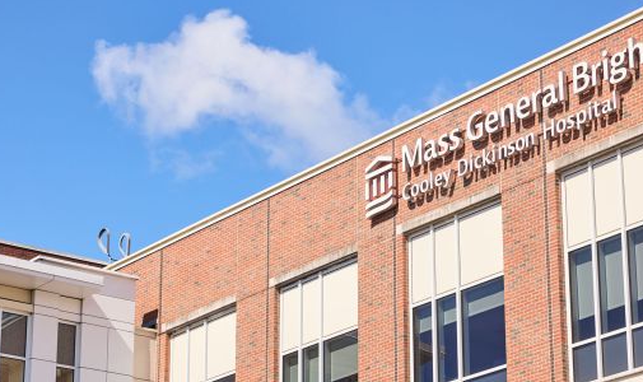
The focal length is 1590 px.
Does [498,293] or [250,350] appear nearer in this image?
[498,293]

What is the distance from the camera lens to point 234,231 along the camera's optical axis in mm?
39668

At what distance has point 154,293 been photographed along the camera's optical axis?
41919 mm

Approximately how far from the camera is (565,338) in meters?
30.5

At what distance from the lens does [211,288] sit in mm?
39869

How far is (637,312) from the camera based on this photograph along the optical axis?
2947 cm

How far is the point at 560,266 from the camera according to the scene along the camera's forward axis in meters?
31.0

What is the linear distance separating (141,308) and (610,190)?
624 inches

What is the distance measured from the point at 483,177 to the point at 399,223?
2593mm

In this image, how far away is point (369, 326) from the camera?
3498 centimetres

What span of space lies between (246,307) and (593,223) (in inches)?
425

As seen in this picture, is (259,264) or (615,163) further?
(259,264)

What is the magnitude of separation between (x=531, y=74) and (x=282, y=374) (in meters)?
9.68

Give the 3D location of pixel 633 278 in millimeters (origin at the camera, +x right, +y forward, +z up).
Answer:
(5808, 29709, -1624)

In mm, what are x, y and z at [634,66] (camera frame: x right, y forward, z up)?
(5976, 30482, 2368)

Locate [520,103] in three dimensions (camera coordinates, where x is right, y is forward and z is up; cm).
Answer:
(404, 3248, 177)

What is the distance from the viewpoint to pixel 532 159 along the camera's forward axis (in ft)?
105

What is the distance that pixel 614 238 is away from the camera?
30292mm

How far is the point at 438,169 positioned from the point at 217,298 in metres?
8.05

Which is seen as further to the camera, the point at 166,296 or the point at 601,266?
the point at 166,296

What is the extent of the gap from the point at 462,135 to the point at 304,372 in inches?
272
